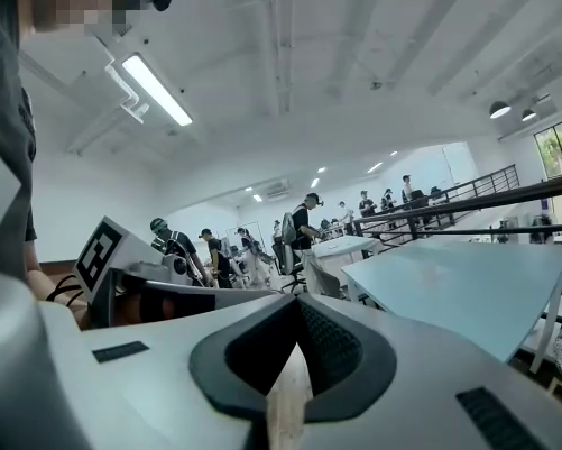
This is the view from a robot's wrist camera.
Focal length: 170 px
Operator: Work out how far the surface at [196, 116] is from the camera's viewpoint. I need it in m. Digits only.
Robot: 2.435
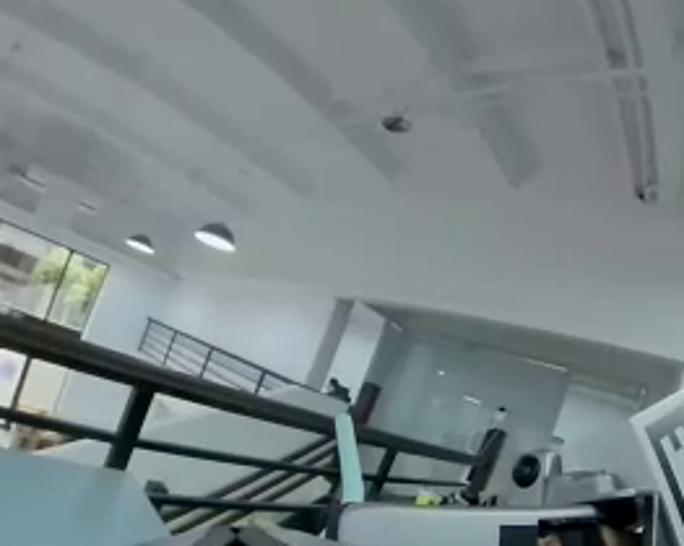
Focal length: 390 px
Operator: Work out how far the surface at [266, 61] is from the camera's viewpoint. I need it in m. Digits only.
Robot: 3.422
